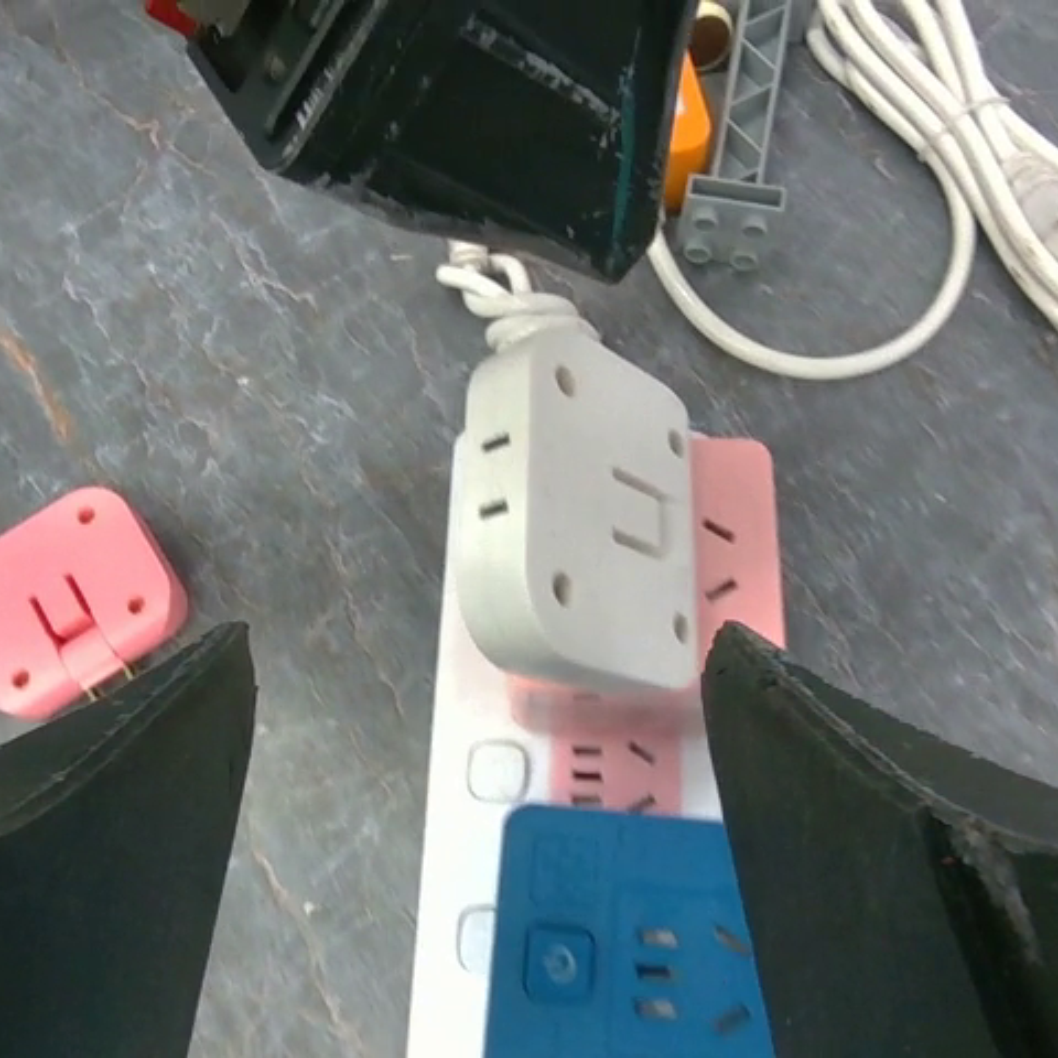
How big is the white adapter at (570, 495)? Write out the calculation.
Physical size: about 6.6 cm
Endpoints: (563, 327), (578, 686)
Size in the image = sqrt((578 - 563)^2 + (686 - 327)^2) = 359 px
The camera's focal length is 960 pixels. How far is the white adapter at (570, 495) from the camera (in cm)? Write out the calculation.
Depth = focal length * physical size / size in the image = 960 * 6.6 / 359 = 17.6 cm
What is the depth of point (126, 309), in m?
0.345
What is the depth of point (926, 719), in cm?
28.0
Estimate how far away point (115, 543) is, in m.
0.297
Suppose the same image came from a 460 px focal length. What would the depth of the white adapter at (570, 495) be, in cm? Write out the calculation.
Depth = focal length * physical size / size in the image = 460 * 6.6 / 359 = 8.5 cm
